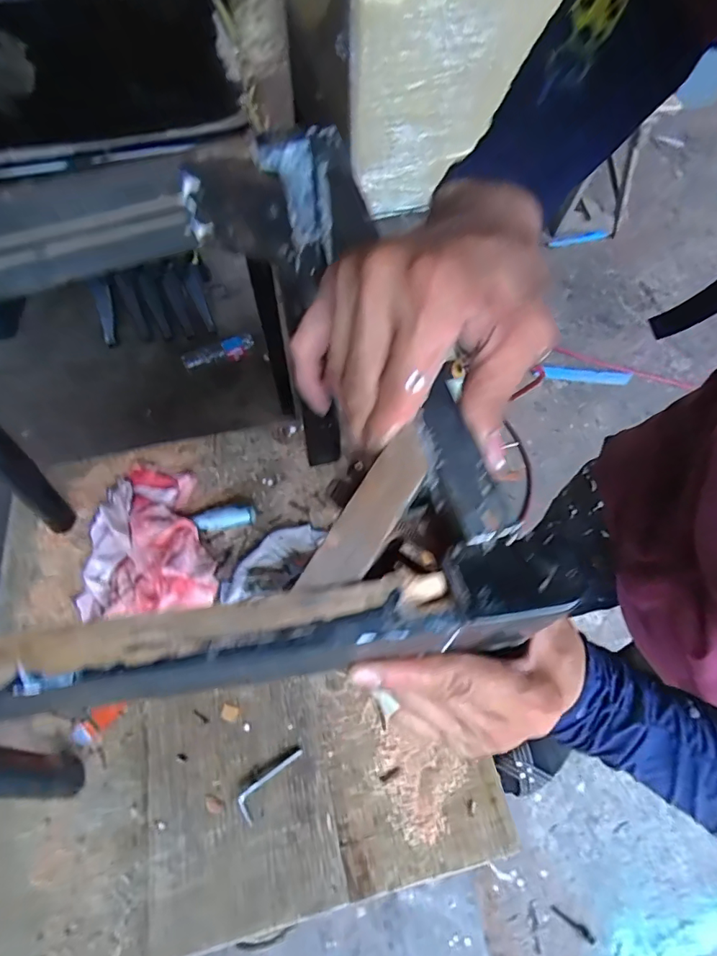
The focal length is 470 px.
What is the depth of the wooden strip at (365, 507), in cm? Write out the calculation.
Edges: (419, 423), (311, 590)
Real span ~ 8.5 cm
Span in the image = sqrt((419 - 311)**2 + (590 - 423)**2) = 199 px
Depth = focal length * real span / span in the image = 470 * 8.5 / 199 = 20.1 cm
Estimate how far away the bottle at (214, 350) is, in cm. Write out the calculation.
Edges: (182, 364), (254, 341)
Real span ~ 23.4 cm
Span in the image = sqrt((254 - 182)**2 + (364 - 341)**2) = 76 px
Depth = focal length * real span / span in the image = 470 * 23.4 / 76 = 144.7 cm
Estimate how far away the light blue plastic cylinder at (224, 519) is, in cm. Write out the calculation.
Edges: (194, 525), (255, 512)
Real span ~ 8.7 cm
Span in the image = sqrt((255 - 194)**2 + (525 - 512)**2) = 62 px
Depth = focal length * real span / span in the image = 470 * 8.7 / 62 = 66.0 cm
